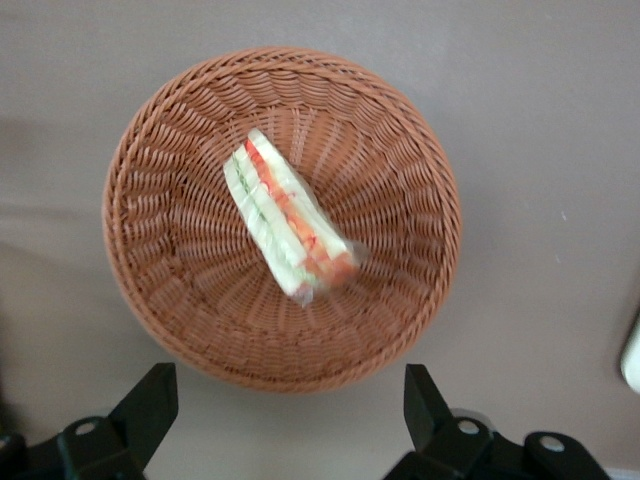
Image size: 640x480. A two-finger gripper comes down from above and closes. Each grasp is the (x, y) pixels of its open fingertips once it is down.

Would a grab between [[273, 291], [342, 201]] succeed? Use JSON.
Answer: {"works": true}

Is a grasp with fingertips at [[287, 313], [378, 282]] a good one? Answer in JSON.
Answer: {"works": false, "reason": "slips"}

